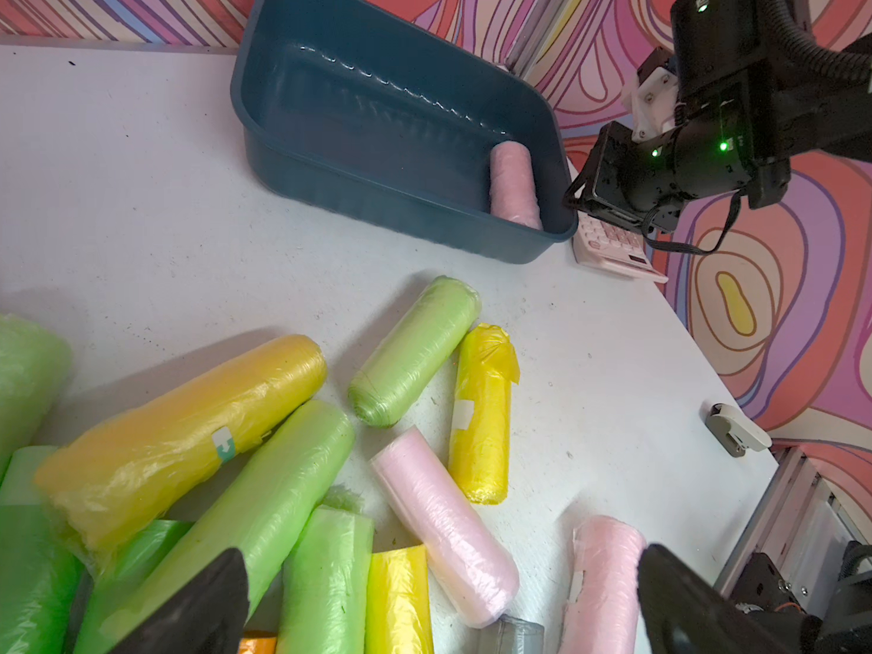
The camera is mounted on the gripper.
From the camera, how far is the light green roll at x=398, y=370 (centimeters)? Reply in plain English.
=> The estimated depth of the light green roll at x=398, y=370 from the camera is 30.4 centimeters.
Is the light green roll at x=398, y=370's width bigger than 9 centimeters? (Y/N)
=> N
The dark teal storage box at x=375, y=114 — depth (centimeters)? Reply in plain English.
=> The dark teal storage box at x=375, y=114 has a depth from the camera of 47.3 centimeters.
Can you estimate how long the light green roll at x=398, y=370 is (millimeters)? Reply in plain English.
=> Based on the photo, the length of the light green roll at x=398, y=370 is estimated at 149 millimeters.
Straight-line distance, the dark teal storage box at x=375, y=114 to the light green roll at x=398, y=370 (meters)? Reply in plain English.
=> From the dark teal storage box at x=375, y=114 to the light green roll at x=398, y=370 it is 0.327 meters.
